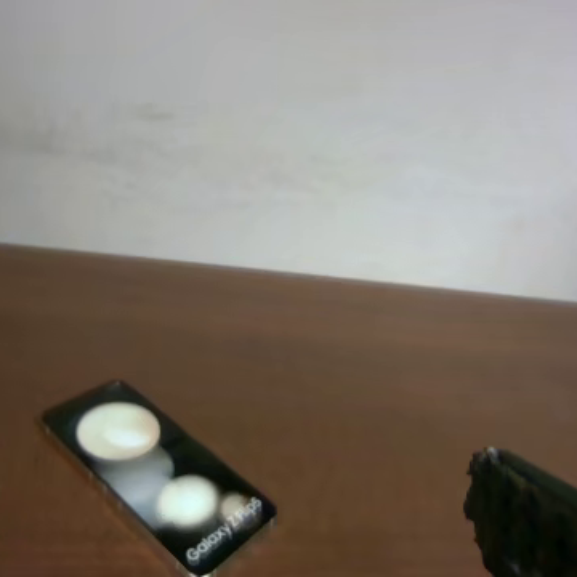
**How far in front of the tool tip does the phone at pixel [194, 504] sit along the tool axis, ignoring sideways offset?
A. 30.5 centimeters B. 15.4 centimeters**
B

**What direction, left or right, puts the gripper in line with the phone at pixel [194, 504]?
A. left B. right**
A

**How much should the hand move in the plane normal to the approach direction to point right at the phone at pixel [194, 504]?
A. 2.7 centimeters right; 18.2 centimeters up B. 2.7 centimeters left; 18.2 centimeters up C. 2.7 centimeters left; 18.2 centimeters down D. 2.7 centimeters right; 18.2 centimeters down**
C

